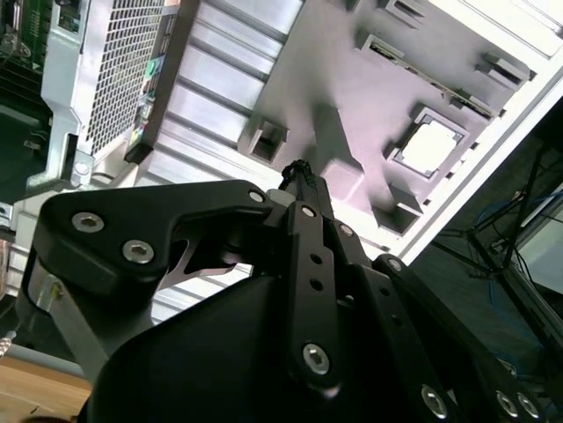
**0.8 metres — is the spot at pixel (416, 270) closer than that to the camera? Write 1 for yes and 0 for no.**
0

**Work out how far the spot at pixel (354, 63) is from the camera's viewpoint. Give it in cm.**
32.8 centimetres

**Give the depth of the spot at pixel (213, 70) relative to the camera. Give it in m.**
0.343 metres

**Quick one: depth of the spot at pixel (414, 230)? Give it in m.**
0.432 metres

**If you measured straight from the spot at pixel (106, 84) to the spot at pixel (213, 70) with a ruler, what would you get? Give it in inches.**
5.4 inches

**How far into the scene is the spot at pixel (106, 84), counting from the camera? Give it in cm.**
22.7 centimetres

